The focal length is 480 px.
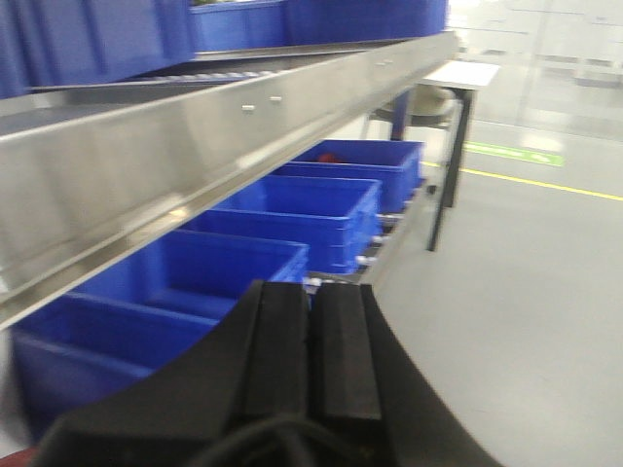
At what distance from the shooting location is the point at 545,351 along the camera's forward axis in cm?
160.9

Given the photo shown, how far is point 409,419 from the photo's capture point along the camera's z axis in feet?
0.24

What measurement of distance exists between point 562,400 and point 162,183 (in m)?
1.50

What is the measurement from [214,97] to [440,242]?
194.2cm

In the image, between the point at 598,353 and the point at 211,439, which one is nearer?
the point at 211,439

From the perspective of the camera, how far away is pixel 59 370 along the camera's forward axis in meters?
0.89

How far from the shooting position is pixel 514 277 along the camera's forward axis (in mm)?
1977

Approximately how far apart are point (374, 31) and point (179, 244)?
672 millimetres

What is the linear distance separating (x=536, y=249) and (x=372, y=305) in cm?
234.6

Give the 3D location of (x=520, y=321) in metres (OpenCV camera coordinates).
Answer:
(0.786, 0.397, 1.738)

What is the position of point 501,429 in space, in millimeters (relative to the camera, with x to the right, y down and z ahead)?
(547, 598, 1323)

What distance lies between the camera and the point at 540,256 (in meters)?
2.15

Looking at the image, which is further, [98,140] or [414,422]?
[98,140]

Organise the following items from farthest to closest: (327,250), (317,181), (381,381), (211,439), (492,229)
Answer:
(492,229) > (317,181) > (327,250) > (381,381) > (211,439)

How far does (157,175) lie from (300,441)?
0.31 meters

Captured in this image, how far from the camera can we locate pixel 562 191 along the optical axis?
9.491 ft

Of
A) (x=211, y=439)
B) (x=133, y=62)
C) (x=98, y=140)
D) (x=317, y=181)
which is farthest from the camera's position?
(x=317, y=181)

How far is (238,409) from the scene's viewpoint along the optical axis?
70mm

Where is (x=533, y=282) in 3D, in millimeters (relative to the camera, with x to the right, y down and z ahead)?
(943, 290, 1963)

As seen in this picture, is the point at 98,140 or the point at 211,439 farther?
the point at 98,140

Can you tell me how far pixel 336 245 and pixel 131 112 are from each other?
2.733 ft

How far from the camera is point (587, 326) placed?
1730mm

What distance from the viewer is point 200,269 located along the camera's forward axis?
1177 millimetres
